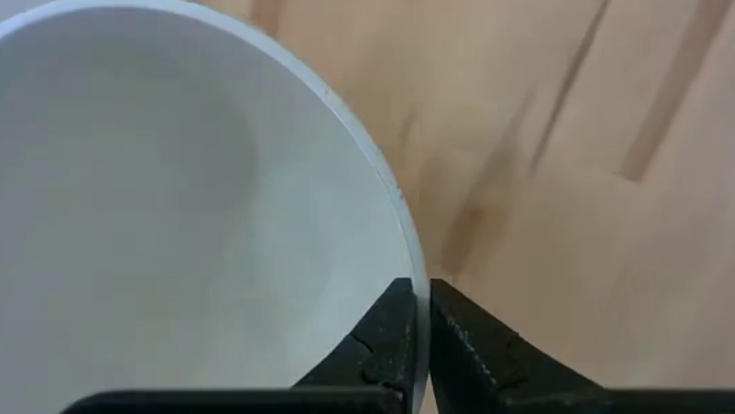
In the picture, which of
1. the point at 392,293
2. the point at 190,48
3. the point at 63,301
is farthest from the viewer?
the point at 63,301

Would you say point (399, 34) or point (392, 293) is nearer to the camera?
point (392, 293)

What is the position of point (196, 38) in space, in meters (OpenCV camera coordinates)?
(-0.042, -0.042, 0.111)

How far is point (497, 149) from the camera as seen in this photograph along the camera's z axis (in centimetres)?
17.9

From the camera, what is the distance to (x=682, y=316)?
184 millimetres

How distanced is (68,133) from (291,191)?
2.60 inches

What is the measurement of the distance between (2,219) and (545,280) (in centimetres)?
19.4

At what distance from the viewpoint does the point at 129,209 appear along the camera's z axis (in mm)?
146

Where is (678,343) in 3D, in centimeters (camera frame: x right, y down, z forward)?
(13.6, 6.0, 18.6)

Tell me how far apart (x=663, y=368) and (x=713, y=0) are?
0.151m

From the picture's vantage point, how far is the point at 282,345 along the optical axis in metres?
0.148

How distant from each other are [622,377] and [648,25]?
0.486 ft

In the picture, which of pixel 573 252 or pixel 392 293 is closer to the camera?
pixel 392 293

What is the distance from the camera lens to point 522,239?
184 mm

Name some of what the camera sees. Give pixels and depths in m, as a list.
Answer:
- bowl [144, 230]: 0.149 m

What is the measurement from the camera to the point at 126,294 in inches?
5.87

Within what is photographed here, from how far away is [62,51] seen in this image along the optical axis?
114 millimetres

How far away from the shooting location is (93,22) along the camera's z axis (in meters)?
0.107
